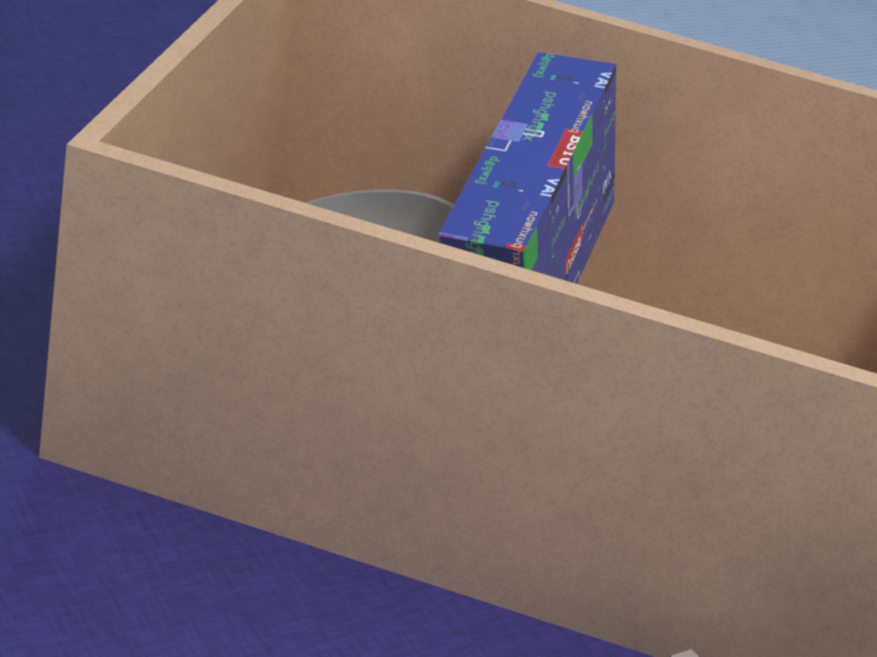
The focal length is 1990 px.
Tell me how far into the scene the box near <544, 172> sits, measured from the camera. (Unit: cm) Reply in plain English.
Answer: The distance between the camera and the box near <544, 172> comes out to 97.0 cm.
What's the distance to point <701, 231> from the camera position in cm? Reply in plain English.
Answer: The picture puts point <701, 231> at a depth of 111.7 cm.
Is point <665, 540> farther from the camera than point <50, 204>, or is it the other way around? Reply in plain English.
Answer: Looking at point <665, 540> and point <50, 204>, the one further back is point <50, 204>.
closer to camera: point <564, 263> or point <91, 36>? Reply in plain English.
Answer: Of point <564, 263> and point <91, 36>, nearest the camera position is point <564, 263>.
